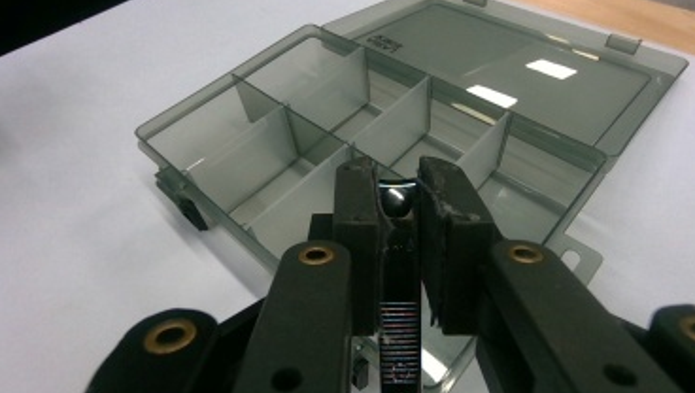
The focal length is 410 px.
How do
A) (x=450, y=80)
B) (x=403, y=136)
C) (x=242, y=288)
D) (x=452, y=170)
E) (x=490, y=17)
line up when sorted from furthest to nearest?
1. (x=490, y=17)
2. (x=450, y=80)
3. (x=403, y=136)
4. (x=242, y=288)
5. (x=452, y=170)

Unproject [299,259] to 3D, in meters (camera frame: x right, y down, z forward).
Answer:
(-0.009, 0.011, 0.074)

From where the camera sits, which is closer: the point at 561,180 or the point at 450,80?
the point at 561,180

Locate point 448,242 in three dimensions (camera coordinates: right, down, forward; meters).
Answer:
(0.020, 0.009, 0.078)

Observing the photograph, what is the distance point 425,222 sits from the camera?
0.093 metres

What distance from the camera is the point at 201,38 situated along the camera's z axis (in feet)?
1.169

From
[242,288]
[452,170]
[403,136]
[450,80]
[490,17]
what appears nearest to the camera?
[452,170]

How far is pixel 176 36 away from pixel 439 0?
228 mm

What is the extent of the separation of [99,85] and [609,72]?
373mm

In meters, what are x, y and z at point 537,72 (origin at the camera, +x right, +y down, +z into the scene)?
(0.130, -0.085, 0.275)

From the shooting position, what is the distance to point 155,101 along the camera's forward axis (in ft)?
1.011

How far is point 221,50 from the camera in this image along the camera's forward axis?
0.341 metres

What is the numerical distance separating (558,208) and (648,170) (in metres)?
0.061

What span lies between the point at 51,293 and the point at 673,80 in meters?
0.380

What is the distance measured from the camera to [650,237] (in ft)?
0.630

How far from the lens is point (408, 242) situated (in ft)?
0.312

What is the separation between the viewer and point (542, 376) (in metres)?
0.054

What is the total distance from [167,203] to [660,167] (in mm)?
278

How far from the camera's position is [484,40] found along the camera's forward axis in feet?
0.998

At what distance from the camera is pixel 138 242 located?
228mm

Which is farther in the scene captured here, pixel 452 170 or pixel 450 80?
pixel 450 80

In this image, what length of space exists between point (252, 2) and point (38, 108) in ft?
0.644
